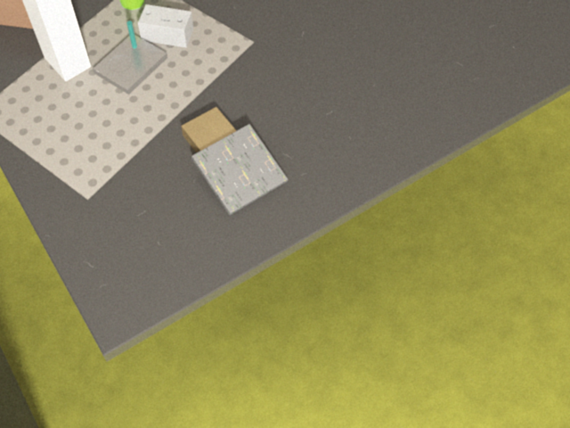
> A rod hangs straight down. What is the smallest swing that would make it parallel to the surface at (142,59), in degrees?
90°.
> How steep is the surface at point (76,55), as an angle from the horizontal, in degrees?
90°.
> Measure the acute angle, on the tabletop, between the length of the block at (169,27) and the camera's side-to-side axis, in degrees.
12°.
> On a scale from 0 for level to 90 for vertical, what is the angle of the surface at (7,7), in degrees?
90°.
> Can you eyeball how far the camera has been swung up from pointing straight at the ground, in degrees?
30°.
